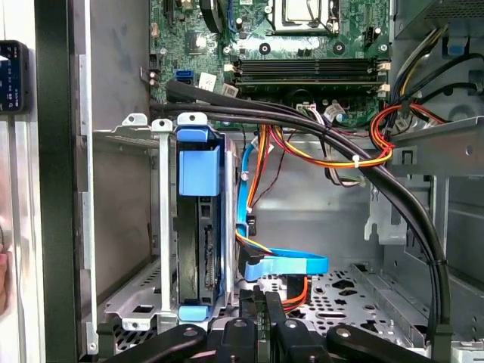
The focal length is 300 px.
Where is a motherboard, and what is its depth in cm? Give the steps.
Pixel: (295, 53)
Opposite edges: (150, 63), (389, 63)
Size in pixels = 389 - 150 = 239 px
Physical size ~ 23.4 cm
Depth = focal length * physical size / size in pixels = 300 * 23.4 / 239 = 29.4 cm
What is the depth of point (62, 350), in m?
0.166
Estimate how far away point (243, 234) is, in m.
0.240
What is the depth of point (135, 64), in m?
0.283
